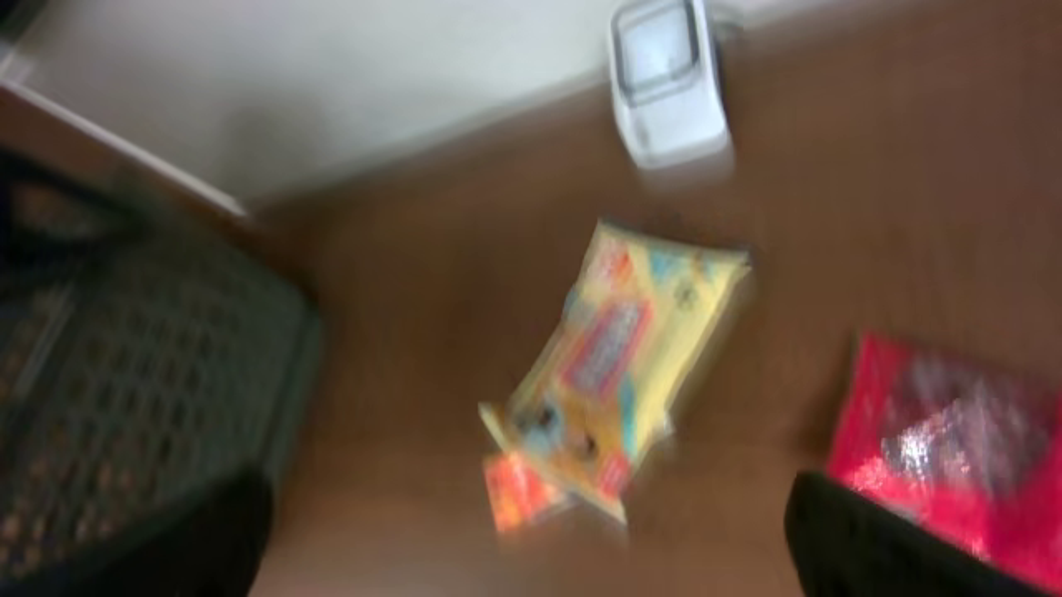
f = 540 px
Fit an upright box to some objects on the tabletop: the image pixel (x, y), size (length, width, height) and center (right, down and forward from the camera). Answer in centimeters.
yellow snack packet: [641, 310]; [22.5, 16.1, 5.5]; [6.3, 3.8, 44.4] cm

